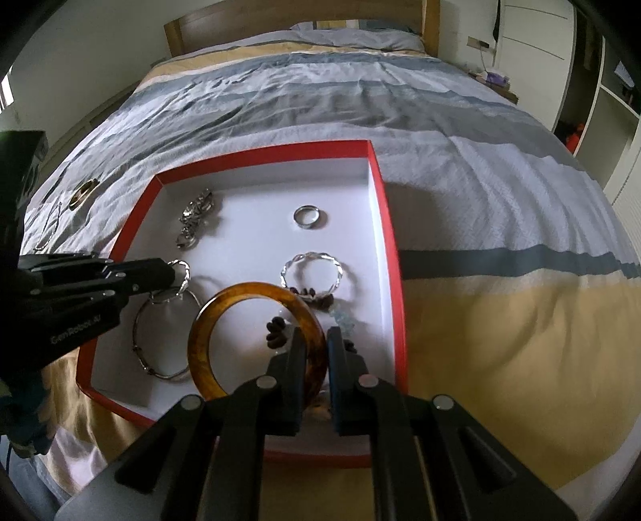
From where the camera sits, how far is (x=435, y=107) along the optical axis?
302mm

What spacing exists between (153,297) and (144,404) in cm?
8.1

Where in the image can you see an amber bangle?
[256, 341]

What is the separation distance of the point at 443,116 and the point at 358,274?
12.24 inches

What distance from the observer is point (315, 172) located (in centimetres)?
19.2

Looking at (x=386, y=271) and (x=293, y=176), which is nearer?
(x=386, y=271)

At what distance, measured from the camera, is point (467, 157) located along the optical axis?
0.702 feet

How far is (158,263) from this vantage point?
0.491 ft

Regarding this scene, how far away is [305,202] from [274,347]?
4.52 inches

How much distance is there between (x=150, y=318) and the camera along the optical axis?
5.93 inches

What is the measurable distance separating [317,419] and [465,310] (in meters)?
0.11

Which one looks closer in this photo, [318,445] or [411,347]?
[318,445]

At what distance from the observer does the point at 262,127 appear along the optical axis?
28.0 cm

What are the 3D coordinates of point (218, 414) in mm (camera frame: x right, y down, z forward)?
(-31, 46, 63)

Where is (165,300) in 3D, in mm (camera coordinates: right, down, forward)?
(-113, 23, 157)

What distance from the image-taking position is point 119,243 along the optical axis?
0.15m

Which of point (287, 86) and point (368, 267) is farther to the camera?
point (287, 86)

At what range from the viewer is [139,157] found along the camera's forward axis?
0.966 ft
